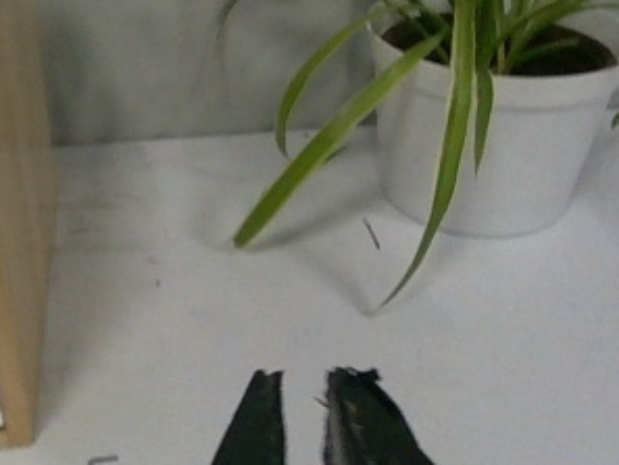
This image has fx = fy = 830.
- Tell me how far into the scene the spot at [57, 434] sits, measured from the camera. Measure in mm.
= 434
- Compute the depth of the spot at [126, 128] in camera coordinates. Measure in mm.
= 694
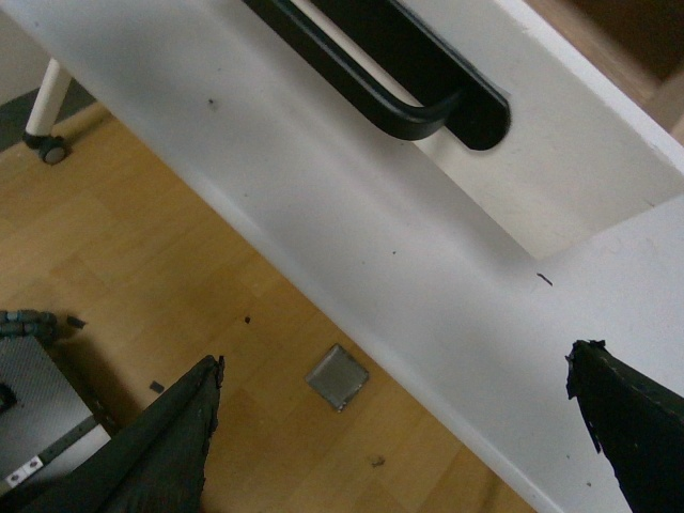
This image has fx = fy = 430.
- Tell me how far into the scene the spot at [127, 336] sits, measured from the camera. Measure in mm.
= 999
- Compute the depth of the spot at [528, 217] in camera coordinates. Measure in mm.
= 186
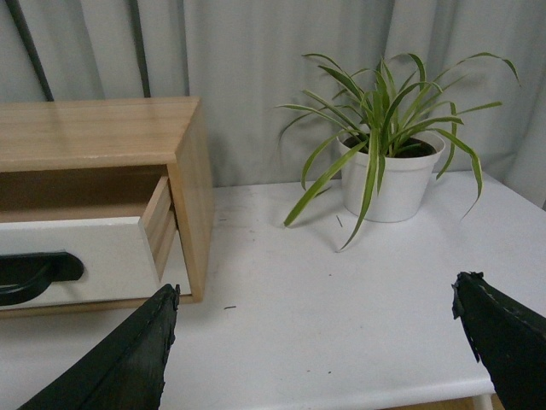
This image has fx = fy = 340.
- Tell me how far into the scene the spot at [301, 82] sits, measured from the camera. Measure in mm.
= 631
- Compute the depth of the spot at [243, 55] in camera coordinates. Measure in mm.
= 592
